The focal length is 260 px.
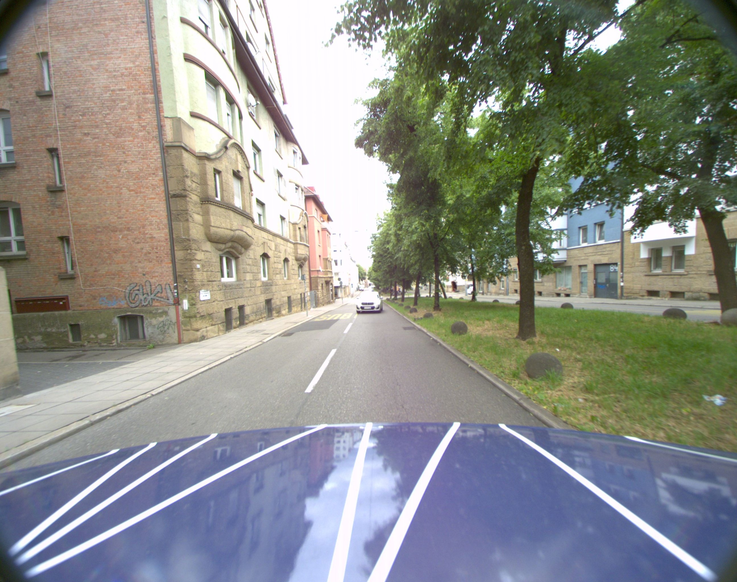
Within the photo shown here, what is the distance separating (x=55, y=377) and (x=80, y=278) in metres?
4.91

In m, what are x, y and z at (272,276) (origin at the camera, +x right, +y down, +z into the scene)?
(-6.37, -1.10, 16.92)

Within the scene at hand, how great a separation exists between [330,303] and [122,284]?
30626mm

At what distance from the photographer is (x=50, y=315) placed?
9.43 metres

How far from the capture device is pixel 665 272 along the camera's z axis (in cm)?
1623

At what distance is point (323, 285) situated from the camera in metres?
35.1

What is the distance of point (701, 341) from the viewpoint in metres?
5.21

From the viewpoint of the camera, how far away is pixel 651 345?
461 cm

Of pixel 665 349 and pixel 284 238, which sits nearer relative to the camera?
pixel 665 349

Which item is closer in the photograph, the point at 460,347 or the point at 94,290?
the point at 460,347

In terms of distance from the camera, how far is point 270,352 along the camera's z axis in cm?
826

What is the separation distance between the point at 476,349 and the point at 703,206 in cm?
589

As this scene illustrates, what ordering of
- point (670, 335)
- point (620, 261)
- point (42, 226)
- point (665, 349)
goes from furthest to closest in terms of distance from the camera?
point (620, 261)
point (42, 226)
point (670, 335)
point (665, 349)

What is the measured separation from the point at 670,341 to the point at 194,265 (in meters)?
13.5

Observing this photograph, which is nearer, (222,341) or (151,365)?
(151,365)

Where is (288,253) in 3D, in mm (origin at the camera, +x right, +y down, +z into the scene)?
(-6371, -3184, 20196)

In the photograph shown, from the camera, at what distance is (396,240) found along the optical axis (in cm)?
1724

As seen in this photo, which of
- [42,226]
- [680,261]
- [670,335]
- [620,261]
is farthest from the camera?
[620,261]

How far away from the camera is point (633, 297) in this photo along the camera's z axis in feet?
60.1

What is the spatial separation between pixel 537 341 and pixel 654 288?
18079 mm

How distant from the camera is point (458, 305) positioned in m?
18.6

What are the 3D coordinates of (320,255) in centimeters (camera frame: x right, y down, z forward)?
(-645, -490, 3335)

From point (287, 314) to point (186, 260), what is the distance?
10773 millimetres
